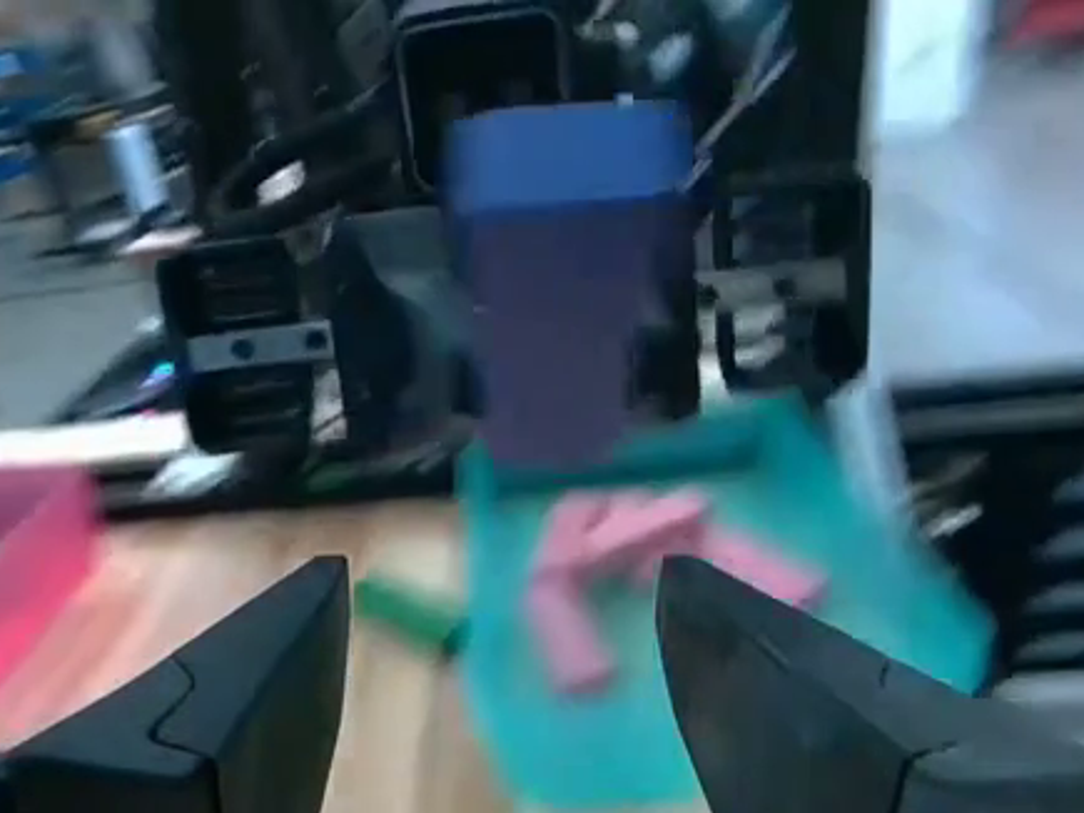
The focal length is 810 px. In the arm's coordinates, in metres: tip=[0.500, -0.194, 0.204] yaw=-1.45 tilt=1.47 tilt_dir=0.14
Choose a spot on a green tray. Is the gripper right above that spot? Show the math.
Green tray: at (883, 599)
Spot straight below the gripper: below the picture
Offset right in the picture ≈ 0.178 m
Offset up in the picture ≈ 0.235 m
Picture right, in the arm's axes = (cos(yaw), sin(yaw)) = (cos(-1.45), sin(-1.45)) = (0.121, -0.993)
Picture up, in the arm's axes = (-sin(yaw), cos(yaw)) = (0.993, 0.121)
Move = offset right · picture right + offset up · picture up = 0.178 · (0.121, -0.993) + 0.235 · (0.993, 0.121) = (0.255, -0.148) m
New position = tip + move = (0.500, -0.194) + (0.255, -0.148) = (0.755, -0.342) m
Length of the move = √(0.255² + (-0.148)²) = 0.295 m
Lined up (within 0.02 m)? 0.295 ≥ 0.02, so no
